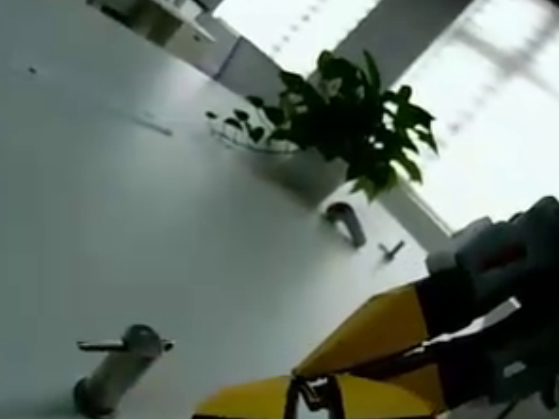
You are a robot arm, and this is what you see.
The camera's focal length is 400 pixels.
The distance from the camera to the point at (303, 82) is 90.3 centimeters.
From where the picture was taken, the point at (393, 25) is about 285.4 centimeters away.
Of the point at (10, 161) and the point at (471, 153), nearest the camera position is the point at (10, 161).
